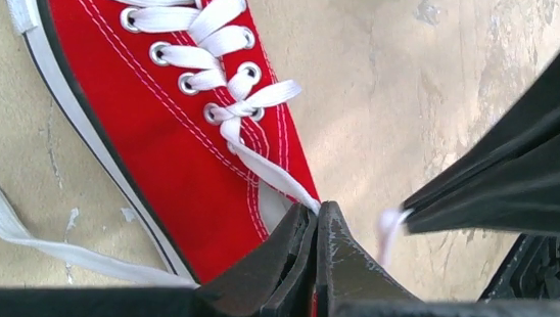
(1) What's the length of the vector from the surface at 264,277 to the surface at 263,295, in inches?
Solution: 0.4 inches
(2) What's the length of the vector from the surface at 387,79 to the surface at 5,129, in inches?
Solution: 9.0 inches
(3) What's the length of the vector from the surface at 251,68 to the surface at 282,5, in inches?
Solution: 3.7 inches
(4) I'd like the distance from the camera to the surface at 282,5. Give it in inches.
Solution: 10.2 inches
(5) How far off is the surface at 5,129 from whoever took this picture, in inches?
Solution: 7.2 inches
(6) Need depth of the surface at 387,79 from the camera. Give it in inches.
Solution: 12.3 inches
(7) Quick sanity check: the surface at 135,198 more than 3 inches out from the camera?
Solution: yes
